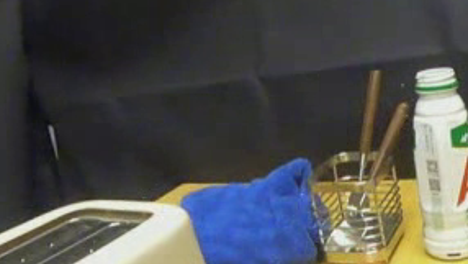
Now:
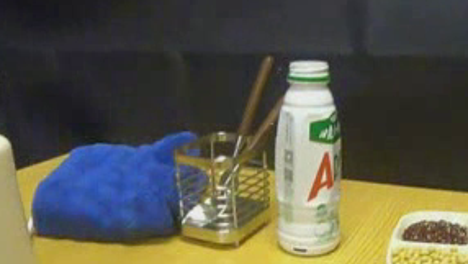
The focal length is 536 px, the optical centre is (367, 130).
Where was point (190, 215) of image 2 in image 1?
[333, 241]
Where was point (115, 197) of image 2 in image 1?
[253, 238]
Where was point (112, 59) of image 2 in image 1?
[184, 94]
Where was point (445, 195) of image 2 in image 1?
out of view
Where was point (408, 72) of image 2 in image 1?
out of view
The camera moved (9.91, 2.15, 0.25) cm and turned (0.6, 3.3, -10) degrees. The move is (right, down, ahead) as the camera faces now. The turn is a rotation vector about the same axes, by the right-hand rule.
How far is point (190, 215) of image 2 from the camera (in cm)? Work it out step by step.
In image 1: (333, 241)
Lens distortion: too large to triangulate
Estimated depth ~ 53.6 cm
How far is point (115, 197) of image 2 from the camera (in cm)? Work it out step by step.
In image 1: (253, 238)
Lens distortion: too large to triangulate
Estimated depth ~ 51.2 cm
